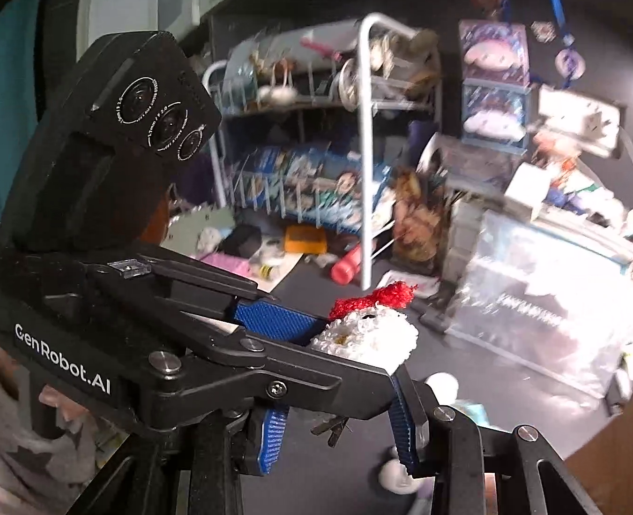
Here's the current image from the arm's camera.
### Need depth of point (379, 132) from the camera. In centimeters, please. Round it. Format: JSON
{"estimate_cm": 54}

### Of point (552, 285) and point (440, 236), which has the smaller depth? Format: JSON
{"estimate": "point (552, 285)"}

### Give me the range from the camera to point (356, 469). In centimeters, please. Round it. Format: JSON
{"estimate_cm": 19}

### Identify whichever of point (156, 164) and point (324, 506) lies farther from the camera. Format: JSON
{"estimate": "point (324, 506)"}

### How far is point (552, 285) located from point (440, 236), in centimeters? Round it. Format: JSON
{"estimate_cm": 18}

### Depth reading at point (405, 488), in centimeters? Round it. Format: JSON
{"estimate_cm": 16}

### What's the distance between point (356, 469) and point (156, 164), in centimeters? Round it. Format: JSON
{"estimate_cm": 25}

